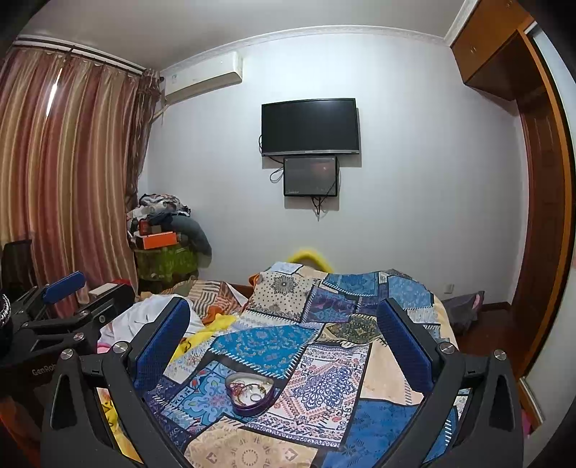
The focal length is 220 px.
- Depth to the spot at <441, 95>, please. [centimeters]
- Around 117.6 centimeters
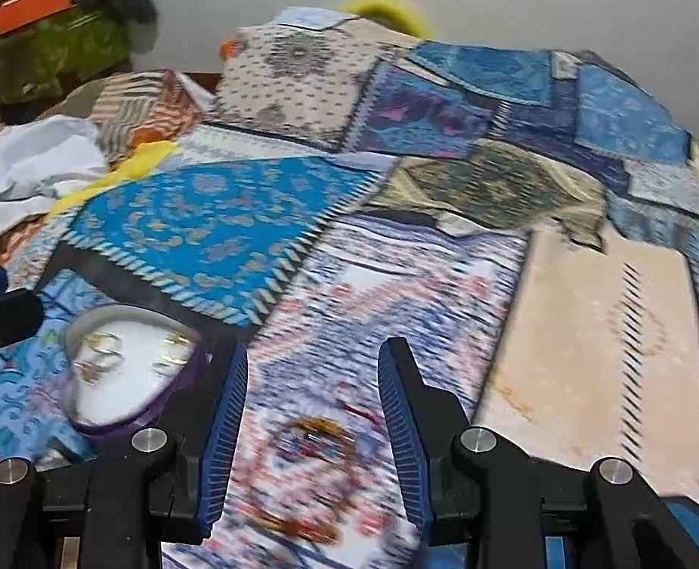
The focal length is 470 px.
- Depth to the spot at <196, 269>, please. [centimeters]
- Around 36.5 centimeters
